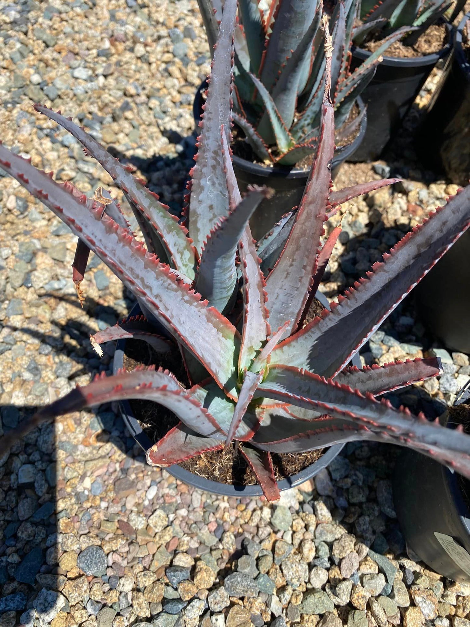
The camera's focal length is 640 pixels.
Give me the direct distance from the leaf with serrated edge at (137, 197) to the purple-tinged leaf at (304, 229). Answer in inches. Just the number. 7
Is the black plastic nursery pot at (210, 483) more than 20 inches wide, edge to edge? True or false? False.
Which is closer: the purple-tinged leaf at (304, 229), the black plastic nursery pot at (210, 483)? purple-tinged leaf
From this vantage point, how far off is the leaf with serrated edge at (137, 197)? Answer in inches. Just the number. 25
